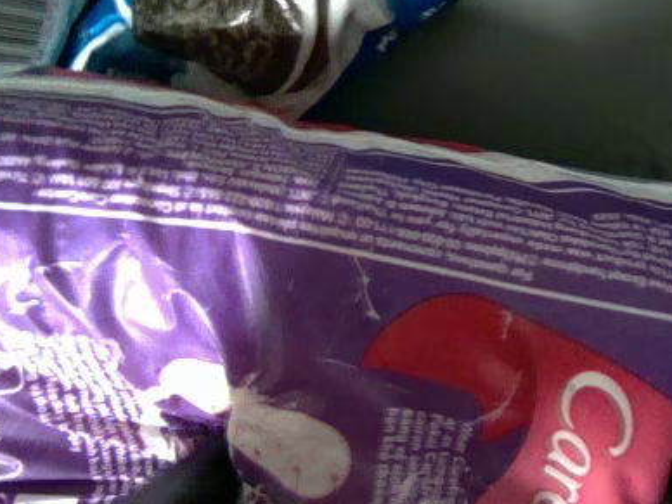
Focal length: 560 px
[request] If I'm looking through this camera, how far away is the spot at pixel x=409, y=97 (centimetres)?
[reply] 11
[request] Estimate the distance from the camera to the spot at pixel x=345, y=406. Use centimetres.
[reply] 7
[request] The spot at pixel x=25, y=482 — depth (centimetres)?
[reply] 9
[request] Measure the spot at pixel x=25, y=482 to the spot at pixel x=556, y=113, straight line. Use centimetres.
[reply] 10
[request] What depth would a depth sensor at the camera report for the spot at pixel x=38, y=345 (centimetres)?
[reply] 8
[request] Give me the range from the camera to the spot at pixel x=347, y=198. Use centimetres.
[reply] 7
